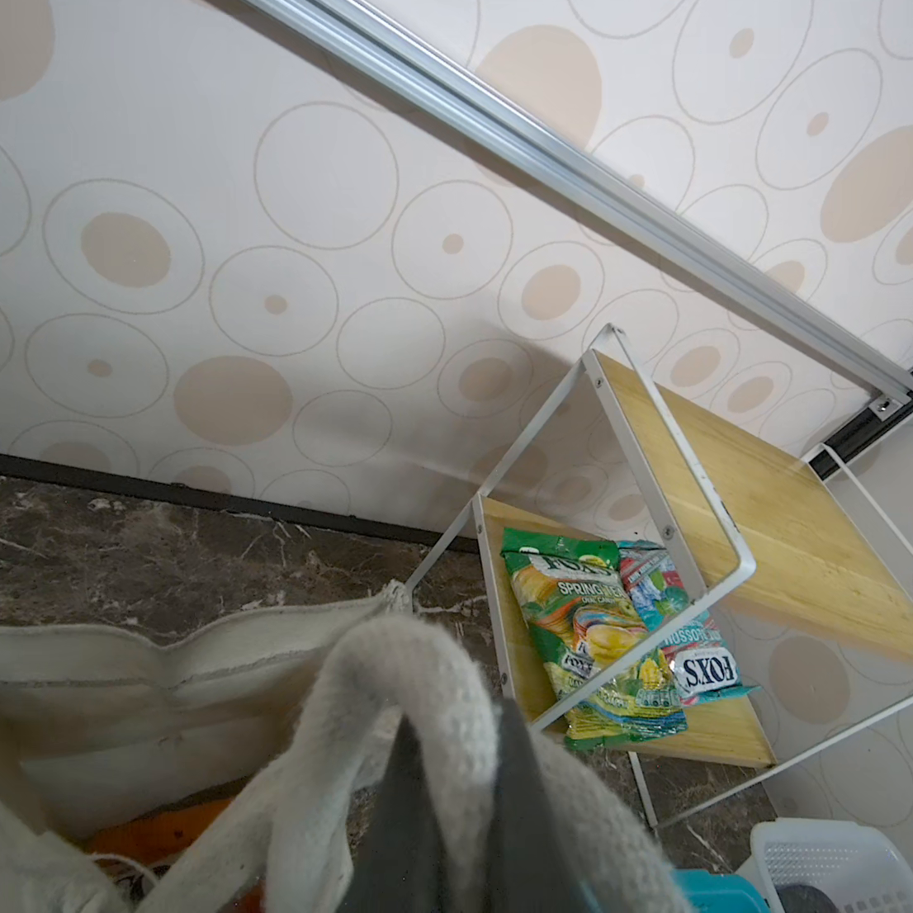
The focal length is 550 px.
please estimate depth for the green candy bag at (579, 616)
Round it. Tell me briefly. Estimated at 43 cm.
